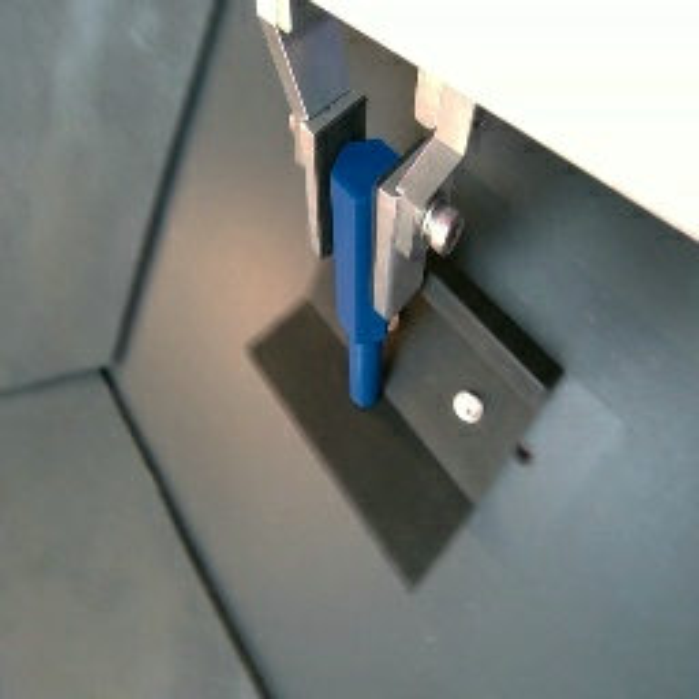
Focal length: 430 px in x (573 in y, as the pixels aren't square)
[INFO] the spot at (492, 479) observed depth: 18.3 centimeters.
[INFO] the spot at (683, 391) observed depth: 15.0 centimeters.
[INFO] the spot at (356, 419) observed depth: 20.5 centimeters.
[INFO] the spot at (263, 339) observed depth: 22.3 centimeters.
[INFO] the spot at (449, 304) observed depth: 14.8 centimeters.
